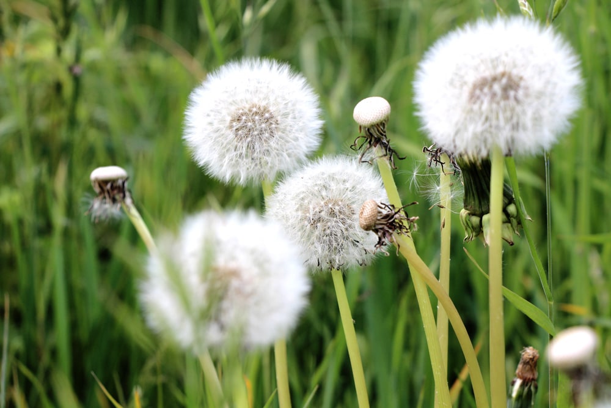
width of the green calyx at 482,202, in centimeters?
1.7 centimeters.
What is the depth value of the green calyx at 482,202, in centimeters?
27.9 centimeters.
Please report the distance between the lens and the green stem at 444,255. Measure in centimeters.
28.0 centimeters.
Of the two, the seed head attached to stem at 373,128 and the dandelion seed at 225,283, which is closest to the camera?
The dandelion seed.
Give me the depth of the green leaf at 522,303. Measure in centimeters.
27.5 centimeters.
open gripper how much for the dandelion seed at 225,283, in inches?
1.7 inches.
